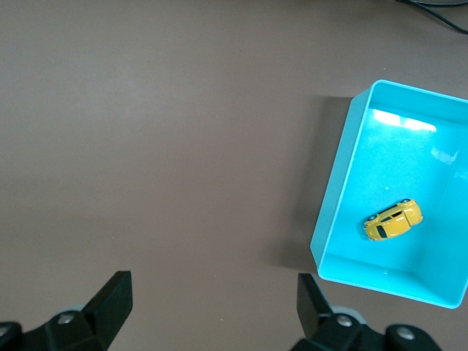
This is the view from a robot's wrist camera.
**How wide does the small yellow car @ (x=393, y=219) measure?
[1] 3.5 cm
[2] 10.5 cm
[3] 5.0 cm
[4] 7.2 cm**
[3]

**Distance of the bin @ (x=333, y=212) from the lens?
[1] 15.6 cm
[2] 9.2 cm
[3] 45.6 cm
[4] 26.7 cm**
[3]

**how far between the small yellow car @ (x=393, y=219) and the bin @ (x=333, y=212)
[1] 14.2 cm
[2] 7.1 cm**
[1]

